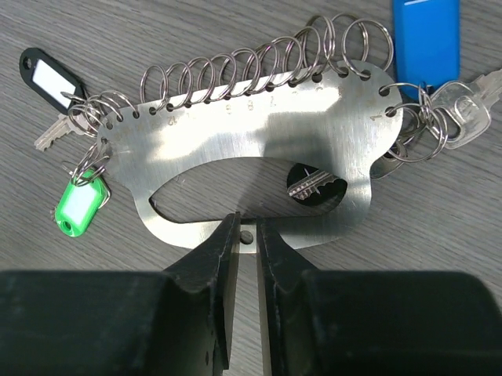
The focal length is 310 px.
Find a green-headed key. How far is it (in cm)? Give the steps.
Pixel: (79, 204)
Endpoints: (64, 192), (94, 214)
Size in pixels = √((94 − 64)² + (214 − 192)²) = 37 px
Real size ≈ 2.2 cm
Depth = focal length × real size / size in pixels = 310 × 2.2 / 37 = 18.4 cm
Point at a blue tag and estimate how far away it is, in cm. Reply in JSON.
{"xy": [426, 23], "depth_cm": 11.2}
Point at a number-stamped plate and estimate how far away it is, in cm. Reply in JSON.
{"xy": [330, 125], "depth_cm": 13.0}
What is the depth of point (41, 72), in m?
0.169
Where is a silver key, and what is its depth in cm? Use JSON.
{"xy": [63, 125], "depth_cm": 17.5}
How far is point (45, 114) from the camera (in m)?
0.178
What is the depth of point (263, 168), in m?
0.148
